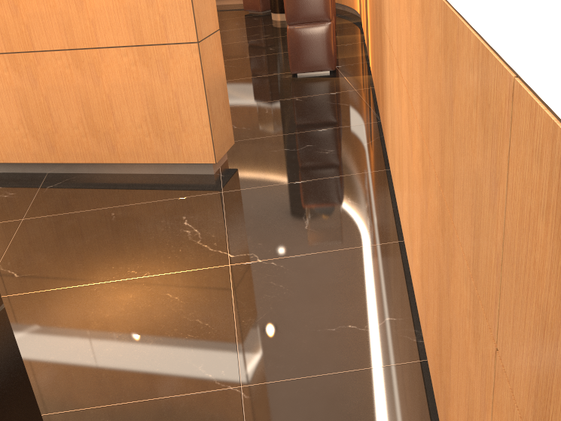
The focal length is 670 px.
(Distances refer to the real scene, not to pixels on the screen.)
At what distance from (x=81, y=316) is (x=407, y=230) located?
1.63 metres

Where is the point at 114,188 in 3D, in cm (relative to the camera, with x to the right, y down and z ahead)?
(-117, -15, 469)

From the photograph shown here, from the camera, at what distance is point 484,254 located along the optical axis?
1337 mm

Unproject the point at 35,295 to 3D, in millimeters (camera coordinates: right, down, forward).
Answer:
(-1288, 446, 3445)

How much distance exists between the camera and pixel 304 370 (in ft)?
8.86

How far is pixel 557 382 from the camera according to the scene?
884 millimetres

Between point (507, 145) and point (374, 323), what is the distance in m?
1.94

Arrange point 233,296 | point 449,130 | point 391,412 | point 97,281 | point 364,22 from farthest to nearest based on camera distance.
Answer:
point 364,22 → point 97,281 → point 233,296 → point 391,412 → point 449,130

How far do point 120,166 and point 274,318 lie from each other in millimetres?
2359

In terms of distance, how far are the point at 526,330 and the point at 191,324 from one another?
7.27ft

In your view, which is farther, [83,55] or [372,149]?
[372,149]

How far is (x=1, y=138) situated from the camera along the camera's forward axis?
503 cm

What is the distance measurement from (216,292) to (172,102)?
5.66 feet

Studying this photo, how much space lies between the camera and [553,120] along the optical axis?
0.86m

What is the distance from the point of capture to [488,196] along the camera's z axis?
1.28 metres

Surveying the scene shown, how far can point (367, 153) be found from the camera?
483cm

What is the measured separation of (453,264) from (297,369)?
3.76 feet

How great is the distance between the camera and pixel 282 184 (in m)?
4.46

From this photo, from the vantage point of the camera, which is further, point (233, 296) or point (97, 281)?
point (97, 281)

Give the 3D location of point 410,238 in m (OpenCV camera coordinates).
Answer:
(0.58, 0.13, 3.01)

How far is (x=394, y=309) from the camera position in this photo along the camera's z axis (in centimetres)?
303

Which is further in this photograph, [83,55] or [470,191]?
[83,55]

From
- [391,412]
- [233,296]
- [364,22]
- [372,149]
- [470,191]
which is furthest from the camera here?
[364,22]
